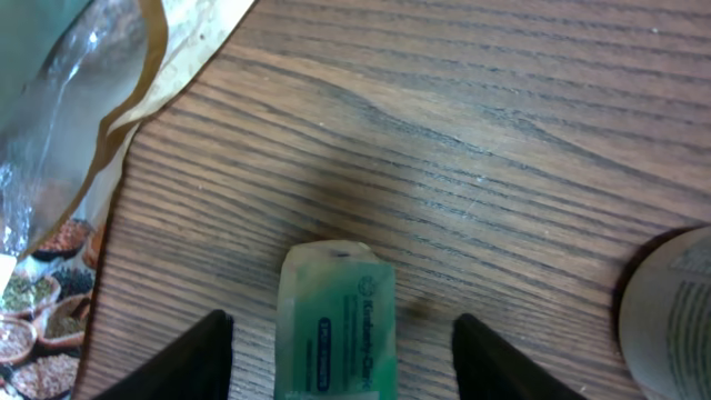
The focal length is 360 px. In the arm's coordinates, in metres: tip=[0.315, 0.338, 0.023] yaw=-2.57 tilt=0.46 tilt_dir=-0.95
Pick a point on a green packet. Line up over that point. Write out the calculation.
Green packet: at (337, 359)
Where the gripper would land: (351, 330)
Error right in the image ≈ -0.001 m
Error up in the image ≈ 0.002 m
Image right, in the arm's axes = (cos(yaw), sin(yaw)) = (cos(-2.57), sin(-2.57)) = (-0.841, -0.541)
Image up, in the arm's axes = (-sin(yaw), cos(yaw)) = (0.541, -0.841)
Move = error right * image right + error up * image up = -0.001 * (-0.841, -0.541) + 0.002 * (0.541, -0.841) = (0.002, -0.001) m
New position = tip + move = (0.315, 0.338) + (0.002, -0.001) = (0.317, 0.337) m
Length of the move = sqrt(0.002^2 + (-0.001)^2) = 0.002 m
Already lined up (within 0.02 m)? 0.002 < 0.02, so yes
